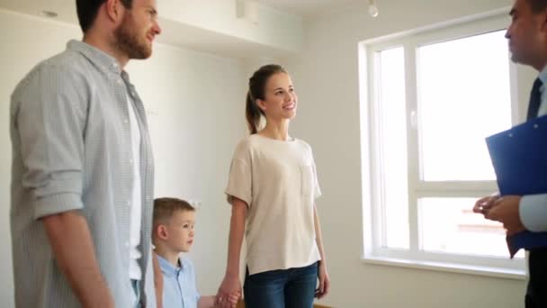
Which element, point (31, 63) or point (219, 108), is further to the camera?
point (219, 108)

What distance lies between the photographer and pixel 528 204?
1.05m

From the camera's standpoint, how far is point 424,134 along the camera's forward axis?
325 centimetres

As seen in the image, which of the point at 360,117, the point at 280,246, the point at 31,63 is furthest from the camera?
the point at 360,117

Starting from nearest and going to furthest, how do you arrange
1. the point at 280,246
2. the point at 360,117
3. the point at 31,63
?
the point at 280,246, the point at 31,63, the point at 360,117

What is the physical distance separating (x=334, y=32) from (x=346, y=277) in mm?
1824

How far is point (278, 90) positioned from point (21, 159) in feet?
3.87

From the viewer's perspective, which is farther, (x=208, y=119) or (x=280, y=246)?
(x=208, y=119)

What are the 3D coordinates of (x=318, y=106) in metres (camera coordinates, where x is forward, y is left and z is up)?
(3.68, -0.35, 0.37)

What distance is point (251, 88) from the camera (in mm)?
1998

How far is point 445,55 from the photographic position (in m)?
3.17

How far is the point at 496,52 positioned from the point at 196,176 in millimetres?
2251

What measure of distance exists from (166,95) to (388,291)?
209 centimetres

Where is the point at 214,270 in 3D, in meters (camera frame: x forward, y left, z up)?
(3.77, 0.47, -0.92)

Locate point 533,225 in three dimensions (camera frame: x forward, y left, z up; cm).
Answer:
(104, -57, -16)

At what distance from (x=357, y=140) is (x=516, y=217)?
236 centimetres

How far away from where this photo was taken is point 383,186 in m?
3.46

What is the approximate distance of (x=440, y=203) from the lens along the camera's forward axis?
317 centimetres

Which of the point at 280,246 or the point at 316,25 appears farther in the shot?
the point at 316,25

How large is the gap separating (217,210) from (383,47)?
70.6 inches

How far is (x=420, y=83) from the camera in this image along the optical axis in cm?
327

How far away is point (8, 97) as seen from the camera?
8.90 ft

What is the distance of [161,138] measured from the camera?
3.45m
